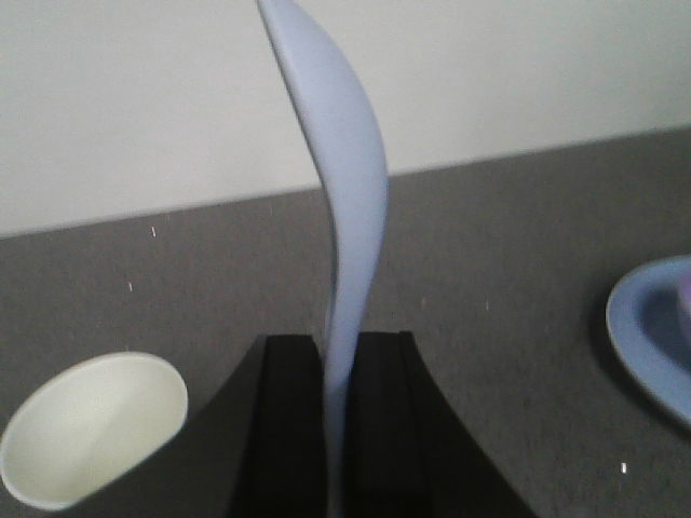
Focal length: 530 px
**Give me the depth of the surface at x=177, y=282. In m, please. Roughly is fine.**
0.56 meters

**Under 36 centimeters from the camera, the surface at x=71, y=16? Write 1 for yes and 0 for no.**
0

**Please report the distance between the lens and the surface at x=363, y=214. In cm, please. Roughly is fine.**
9 centimeters

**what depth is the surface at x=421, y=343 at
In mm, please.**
462 millimeters

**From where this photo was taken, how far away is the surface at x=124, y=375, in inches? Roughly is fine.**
12 inches

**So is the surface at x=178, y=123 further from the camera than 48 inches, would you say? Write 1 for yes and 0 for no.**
0

